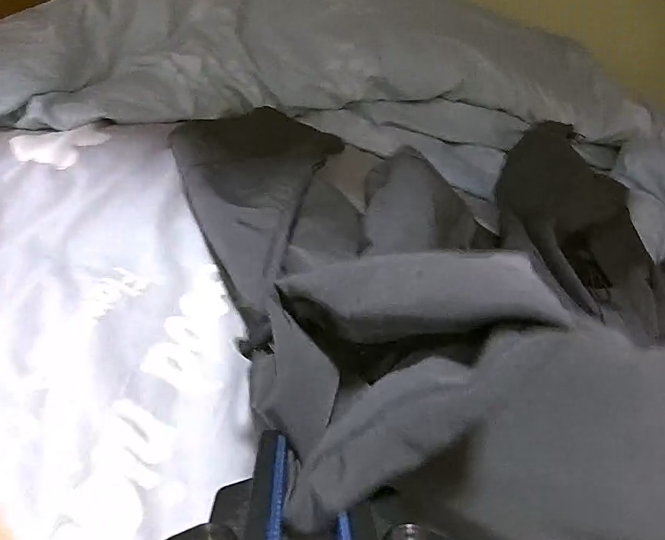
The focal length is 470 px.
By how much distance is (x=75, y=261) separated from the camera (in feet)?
0.83

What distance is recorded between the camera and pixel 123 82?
53.5 cm

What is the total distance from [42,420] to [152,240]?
160 millimetres

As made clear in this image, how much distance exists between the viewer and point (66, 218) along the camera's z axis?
0.963ft

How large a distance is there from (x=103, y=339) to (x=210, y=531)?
0.543 ft

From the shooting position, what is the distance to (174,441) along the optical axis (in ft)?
0.58

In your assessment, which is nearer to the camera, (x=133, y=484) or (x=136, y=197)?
(x=133, y=484)

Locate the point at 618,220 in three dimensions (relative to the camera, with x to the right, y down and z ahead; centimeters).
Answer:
(36.1, -7.1, 51.2)

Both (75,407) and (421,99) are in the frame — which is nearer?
(75,407)

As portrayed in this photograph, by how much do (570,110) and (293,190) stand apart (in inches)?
24.58

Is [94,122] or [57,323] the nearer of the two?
[57,323]

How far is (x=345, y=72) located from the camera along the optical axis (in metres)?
0.63

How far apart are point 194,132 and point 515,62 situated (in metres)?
0.58

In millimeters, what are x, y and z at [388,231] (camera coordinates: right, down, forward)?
(38, -26, 313)

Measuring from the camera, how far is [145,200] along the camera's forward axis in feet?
1.13

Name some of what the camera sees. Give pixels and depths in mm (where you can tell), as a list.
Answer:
- large grey garment (591, 425)
- pale blue duvet (225, 44): 598 mm

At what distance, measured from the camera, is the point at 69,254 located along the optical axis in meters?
0.26

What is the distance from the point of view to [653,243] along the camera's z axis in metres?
0.57
